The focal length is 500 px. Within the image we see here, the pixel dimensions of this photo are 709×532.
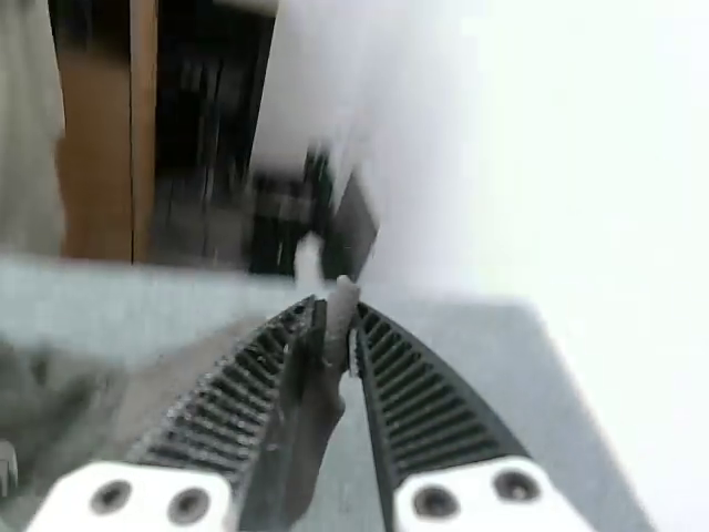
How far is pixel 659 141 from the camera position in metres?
0.52

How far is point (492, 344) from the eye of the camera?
0.63m

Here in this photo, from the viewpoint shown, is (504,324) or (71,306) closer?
(71,306)

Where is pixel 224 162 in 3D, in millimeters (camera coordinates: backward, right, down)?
(-1699, -420, -324)

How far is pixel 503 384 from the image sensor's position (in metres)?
0.58

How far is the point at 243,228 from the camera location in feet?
5.62

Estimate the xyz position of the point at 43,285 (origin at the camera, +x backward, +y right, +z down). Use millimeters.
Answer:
(-517, -312, 28)

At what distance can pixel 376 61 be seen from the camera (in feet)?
4.07

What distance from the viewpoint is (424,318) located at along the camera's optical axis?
0.63 metres

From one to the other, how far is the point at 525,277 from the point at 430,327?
0.623ft

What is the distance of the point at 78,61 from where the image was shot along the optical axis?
93.8cm

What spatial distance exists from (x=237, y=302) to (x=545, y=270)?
0.41 meters

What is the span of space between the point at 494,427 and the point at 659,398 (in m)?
0.54

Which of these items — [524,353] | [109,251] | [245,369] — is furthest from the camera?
[109,251]

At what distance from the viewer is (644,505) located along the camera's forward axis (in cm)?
52.0

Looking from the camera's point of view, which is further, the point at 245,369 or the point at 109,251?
the point at 109,251

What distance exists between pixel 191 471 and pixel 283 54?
5.000 feet

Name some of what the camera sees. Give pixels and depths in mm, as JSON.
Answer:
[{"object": "wooden panel", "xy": [93, 133], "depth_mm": 1037}]
